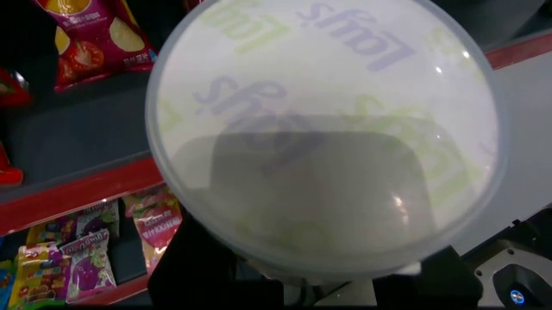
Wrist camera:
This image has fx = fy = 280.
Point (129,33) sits 42.7 centimetres from the camera.
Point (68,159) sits 35.1 centimetres from the camera.
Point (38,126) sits 39.1 centimetres from the camera.
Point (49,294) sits 61.6 centimetres from the camera.
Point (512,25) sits 55.3 centimetres from the camera.
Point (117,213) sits 72.6 centimetres from the camera.
